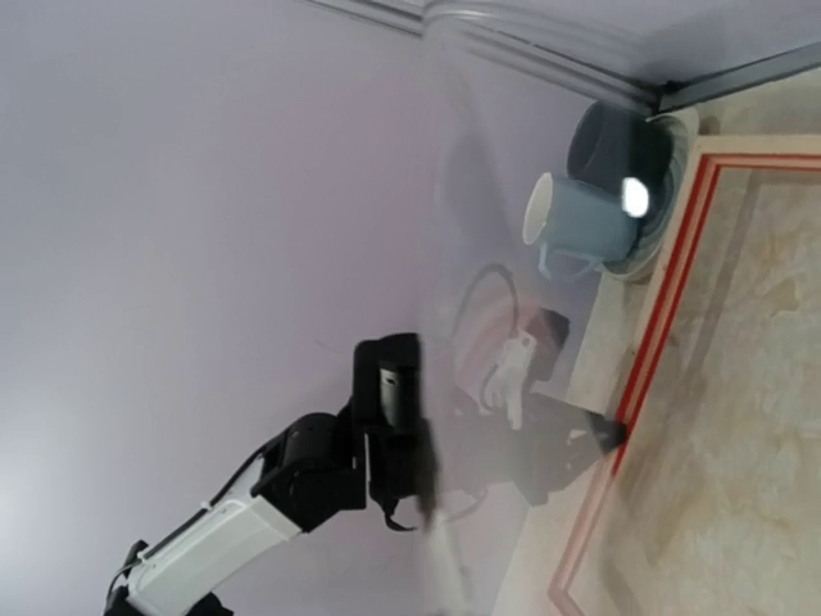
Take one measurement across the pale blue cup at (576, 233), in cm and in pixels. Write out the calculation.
Actual span ≈ 11.9 cm
Opposite edges: (525, 217), (628, 251)
Span in pixels = sqrt((628 - 525)^2 + (251 - 217)^2) = 108 px
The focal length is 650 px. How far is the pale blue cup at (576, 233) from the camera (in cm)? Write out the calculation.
Distance from the camera = focal length * actual span / span in pixels = 650 * 11.9 / 108 = 71.6 cm
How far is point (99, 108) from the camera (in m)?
0.720
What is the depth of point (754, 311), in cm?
47.7
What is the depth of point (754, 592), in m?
0.390
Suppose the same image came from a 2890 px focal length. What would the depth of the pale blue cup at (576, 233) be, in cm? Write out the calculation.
Distance from the camera = focal length * actual span / span in pixels = 2890 * 11.9 / 108 = 318.4 cm
